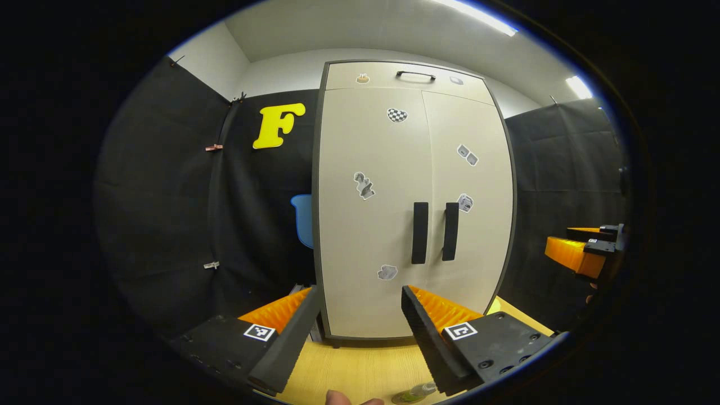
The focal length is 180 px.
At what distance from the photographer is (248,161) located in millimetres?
829

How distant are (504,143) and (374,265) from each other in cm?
50.6

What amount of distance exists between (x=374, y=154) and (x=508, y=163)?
371mm

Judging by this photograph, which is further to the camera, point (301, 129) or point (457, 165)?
point (301, 129)

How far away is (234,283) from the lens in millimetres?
778

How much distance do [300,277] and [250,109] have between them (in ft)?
3.869

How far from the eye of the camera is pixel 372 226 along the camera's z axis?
1.245ft

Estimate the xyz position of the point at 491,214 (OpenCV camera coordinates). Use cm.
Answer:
(32.5, 2.5, 35.5)

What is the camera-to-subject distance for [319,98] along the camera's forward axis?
38.7 centimetres

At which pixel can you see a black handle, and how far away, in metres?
[414,75], 0.375 metres

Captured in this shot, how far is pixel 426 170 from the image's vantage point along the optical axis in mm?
368

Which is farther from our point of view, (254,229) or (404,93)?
(254,229)

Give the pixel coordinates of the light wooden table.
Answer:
[360, 370]

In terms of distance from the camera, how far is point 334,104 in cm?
38.2

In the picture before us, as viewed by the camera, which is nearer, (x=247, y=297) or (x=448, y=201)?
(x=448, y=201)

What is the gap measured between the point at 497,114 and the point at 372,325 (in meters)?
0.778

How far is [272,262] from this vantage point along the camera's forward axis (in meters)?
0.861

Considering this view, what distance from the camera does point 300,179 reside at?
0.875 m

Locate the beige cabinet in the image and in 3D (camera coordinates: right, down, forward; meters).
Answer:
(394, 214), at (0.074, 0.021, 0.376)

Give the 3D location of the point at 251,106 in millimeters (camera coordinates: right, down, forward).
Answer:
(-678, -709, 817)
